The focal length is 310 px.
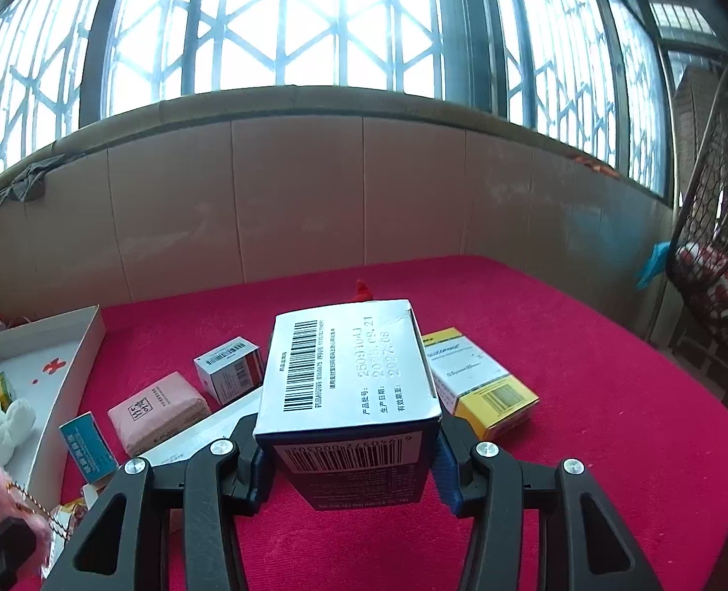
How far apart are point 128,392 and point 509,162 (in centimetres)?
71.5

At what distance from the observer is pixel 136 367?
0.249m

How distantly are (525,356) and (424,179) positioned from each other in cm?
34.1

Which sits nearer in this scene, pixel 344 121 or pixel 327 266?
pixel 344 121

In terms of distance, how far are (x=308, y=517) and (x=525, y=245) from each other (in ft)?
2.250

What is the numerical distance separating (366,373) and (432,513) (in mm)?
124

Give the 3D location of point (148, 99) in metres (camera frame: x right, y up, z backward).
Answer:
(-0.454, 0.434, -0.433)

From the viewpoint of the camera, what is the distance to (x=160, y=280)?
39.5cm

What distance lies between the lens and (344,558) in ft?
0.375

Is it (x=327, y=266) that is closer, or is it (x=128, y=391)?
(x=128, y=391)

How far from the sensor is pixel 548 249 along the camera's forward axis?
67.3 centimetres

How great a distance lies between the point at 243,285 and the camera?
1.449 feet

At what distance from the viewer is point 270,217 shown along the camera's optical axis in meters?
0.428

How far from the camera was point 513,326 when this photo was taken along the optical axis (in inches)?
13.12

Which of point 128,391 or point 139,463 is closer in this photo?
point 139,463

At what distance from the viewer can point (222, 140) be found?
36.1 centimetres

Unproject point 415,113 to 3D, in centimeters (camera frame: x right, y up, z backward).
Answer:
(9.6, 33.2, -48.4)

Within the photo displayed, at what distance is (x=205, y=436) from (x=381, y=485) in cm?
12.0

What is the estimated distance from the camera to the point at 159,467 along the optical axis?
6.3 cm

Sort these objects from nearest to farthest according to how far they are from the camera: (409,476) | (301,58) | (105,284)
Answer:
(409,476) → (105,284) → (301,58)

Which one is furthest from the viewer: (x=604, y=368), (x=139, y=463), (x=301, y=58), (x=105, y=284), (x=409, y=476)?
(x=301, y=58)

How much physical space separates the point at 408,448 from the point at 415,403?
0.016 metres

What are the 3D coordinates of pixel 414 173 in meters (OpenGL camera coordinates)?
(0.085, 0.205, -0.480)
